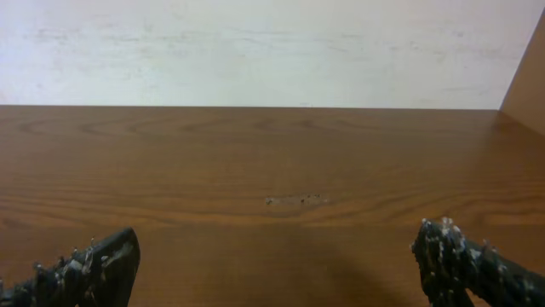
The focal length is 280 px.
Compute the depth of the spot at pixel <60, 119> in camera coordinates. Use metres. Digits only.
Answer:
0.545
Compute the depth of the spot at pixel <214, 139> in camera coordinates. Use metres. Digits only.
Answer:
0.486
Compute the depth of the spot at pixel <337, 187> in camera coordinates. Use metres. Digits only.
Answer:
0.378
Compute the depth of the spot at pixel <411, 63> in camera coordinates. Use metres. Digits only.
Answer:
0.558
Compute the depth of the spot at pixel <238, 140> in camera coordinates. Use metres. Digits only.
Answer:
0.484
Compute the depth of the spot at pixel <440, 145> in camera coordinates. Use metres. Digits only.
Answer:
0.477
